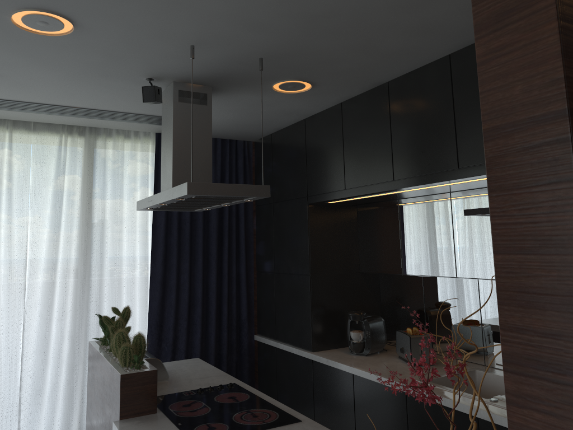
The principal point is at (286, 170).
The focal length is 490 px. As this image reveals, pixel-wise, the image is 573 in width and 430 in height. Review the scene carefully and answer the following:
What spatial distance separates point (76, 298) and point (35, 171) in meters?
1.05

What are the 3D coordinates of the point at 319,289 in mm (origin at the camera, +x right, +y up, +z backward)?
(250, -905, -3781)

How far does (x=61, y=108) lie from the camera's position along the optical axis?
350cm

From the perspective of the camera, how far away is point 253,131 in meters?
4.35

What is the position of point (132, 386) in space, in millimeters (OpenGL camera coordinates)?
(-739, -1030, -2368)

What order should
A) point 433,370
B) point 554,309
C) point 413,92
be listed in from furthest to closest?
point 413,92 → point 433,370 → point 554,309

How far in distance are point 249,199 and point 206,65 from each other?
79cm

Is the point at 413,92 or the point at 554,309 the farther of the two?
the point at 413,92

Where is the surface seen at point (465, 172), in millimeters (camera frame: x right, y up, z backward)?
(915, -7, -2529)

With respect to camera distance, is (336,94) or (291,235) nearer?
(336,94)

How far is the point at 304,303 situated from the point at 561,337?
3.40m

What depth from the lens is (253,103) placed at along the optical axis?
11.5 feet

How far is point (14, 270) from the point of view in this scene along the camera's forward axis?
3.72 metres

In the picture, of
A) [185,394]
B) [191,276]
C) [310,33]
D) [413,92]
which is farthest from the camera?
[191,276]

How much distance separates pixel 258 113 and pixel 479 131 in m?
1.78

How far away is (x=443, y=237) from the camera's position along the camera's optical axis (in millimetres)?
3250

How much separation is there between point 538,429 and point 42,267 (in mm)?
3994

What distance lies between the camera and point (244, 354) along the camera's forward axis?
446 centimetres

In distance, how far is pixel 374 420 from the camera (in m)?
3.03

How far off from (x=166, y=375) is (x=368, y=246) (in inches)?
70.0

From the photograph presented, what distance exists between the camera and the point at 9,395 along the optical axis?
11.8 ft

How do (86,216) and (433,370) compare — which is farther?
(86,216)

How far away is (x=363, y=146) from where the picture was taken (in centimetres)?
327
